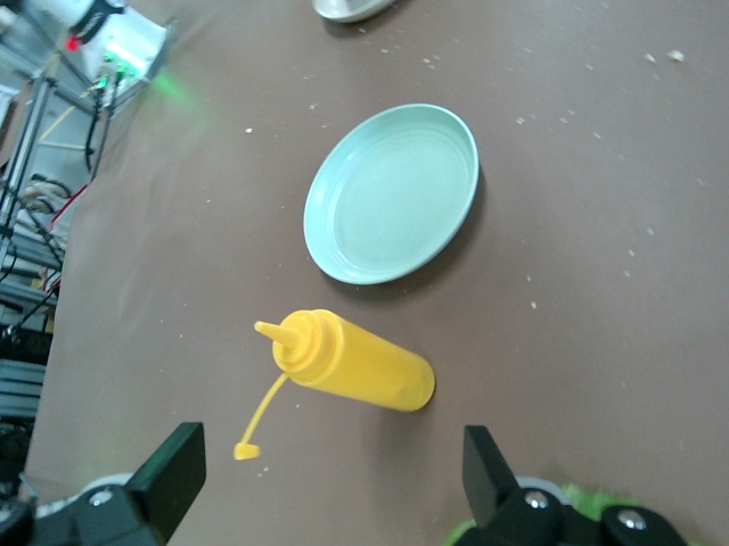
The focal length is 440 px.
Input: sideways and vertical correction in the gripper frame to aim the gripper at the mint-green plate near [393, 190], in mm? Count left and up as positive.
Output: -41, 112
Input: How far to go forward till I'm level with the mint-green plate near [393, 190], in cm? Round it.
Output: 31
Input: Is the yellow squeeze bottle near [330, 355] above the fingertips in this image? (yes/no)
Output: yes
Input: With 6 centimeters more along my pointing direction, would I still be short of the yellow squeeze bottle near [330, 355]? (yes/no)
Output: yes
